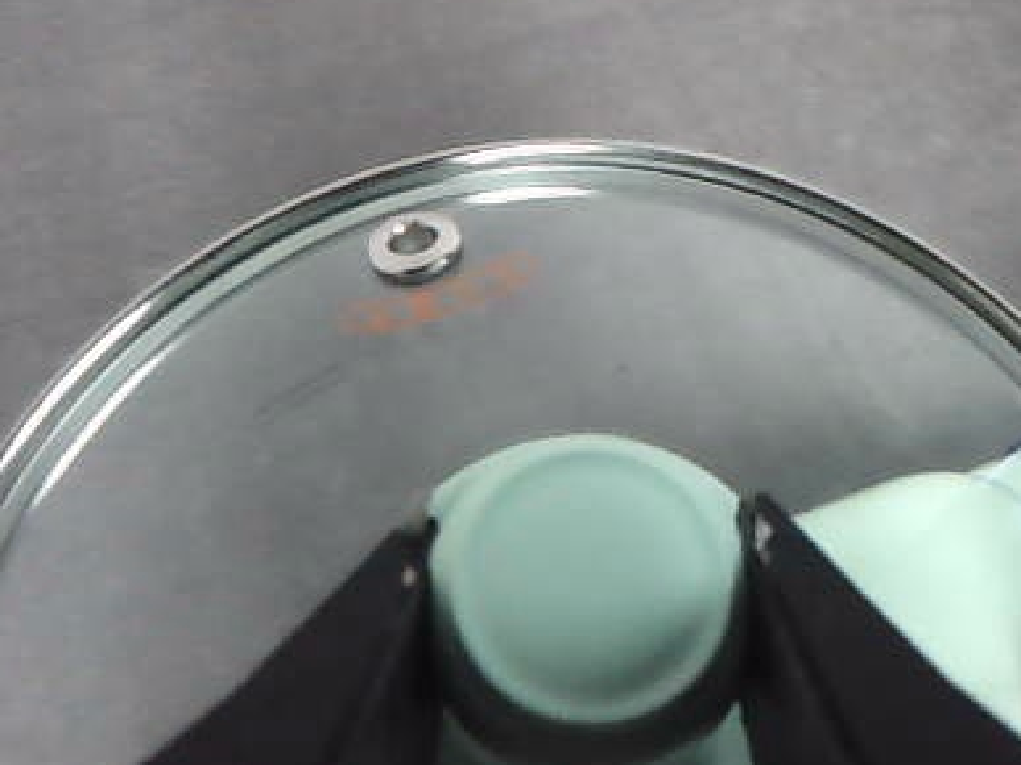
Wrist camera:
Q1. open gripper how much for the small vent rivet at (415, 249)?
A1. 0.5 inches.

